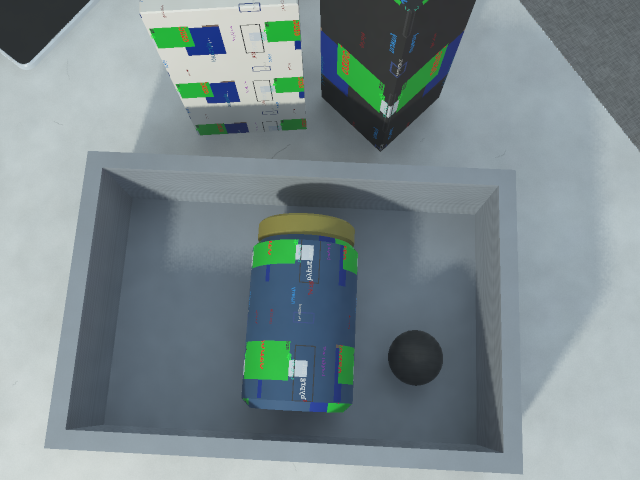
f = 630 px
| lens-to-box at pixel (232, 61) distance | 41.6 cm. |
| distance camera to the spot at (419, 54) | 39.9 cm. |
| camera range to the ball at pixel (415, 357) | 44.1 cm. |
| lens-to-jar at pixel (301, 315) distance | 41.2 cm. |
